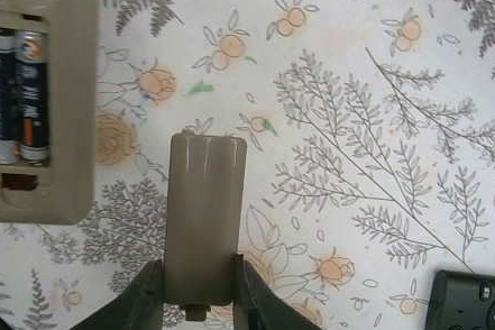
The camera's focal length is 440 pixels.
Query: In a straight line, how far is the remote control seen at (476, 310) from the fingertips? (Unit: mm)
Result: 171 mm.
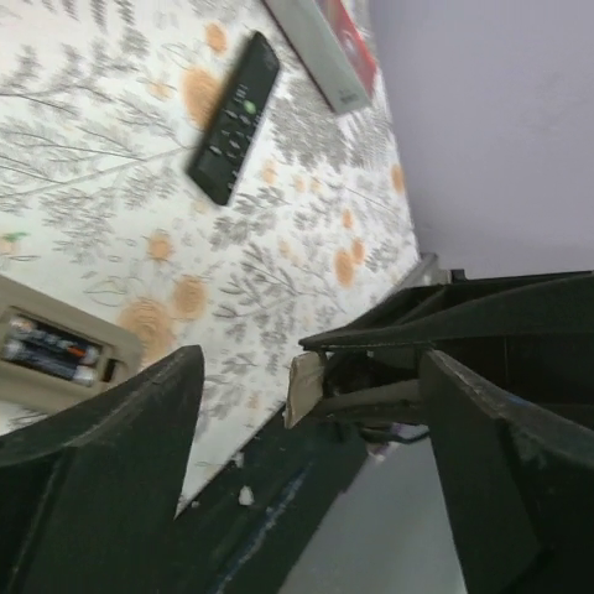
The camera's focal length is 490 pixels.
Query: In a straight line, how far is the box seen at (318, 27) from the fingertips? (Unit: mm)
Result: 375 mm.
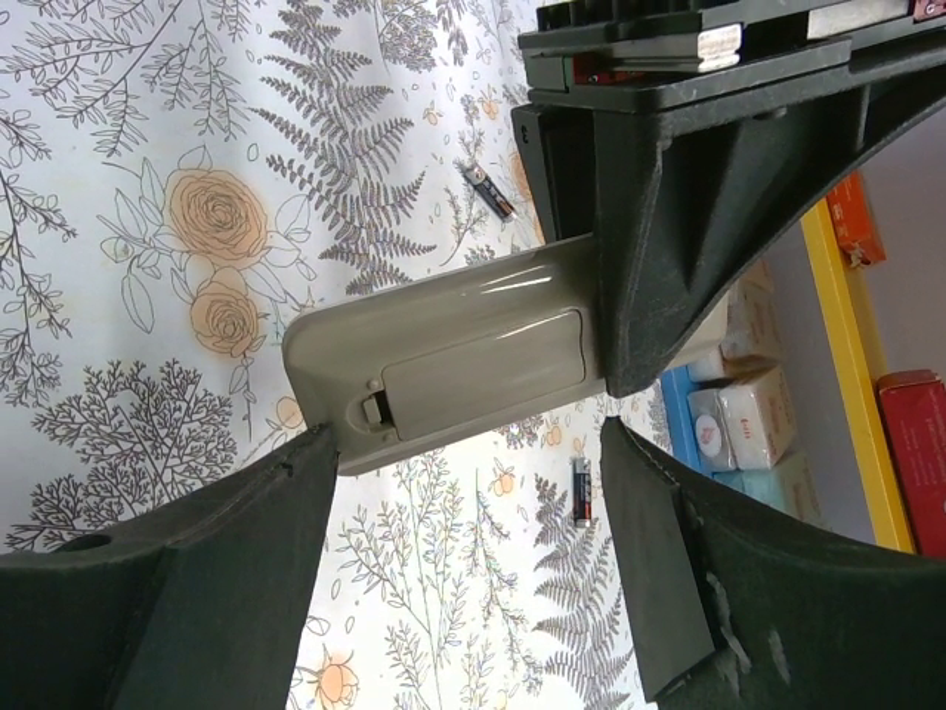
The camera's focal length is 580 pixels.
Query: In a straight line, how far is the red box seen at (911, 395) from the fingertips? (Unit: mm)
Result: 433 mm.
